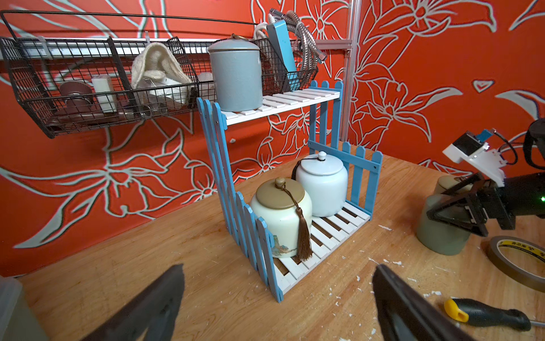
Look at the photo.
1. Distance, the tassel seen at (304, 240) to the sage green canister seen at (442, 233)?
Just about 27.3 centimeters.
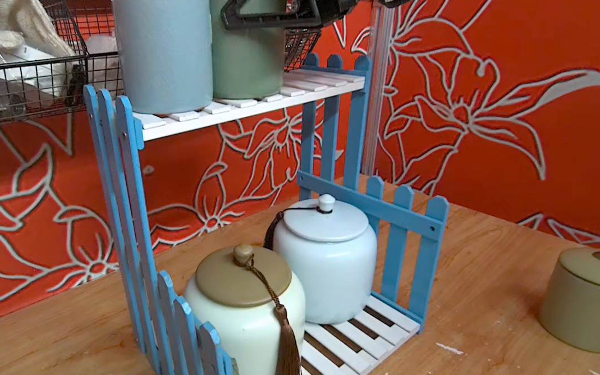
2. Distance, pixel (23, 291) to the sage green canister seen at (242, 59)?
Just about 45.4 centimeters.
